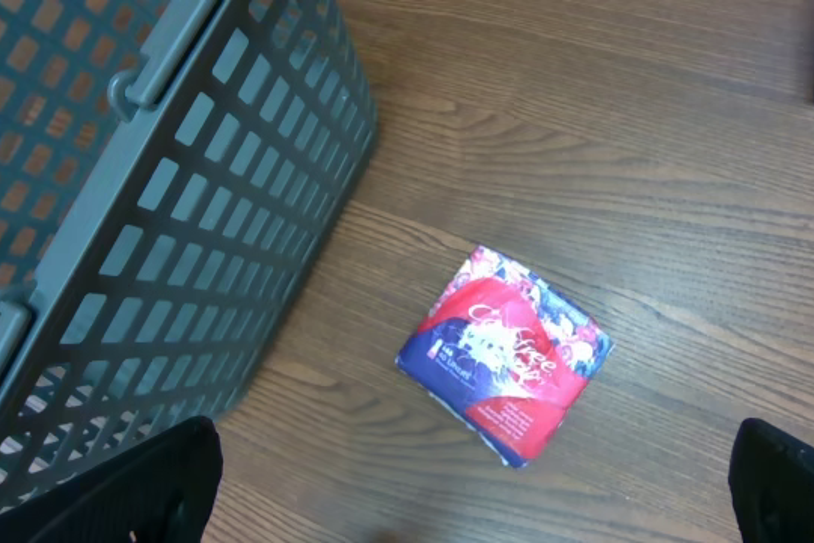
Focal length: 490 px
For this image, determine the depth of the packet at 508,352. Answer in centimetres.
around 36.9 cm

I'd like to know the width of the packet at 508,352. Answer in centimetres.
around 13.1 cm

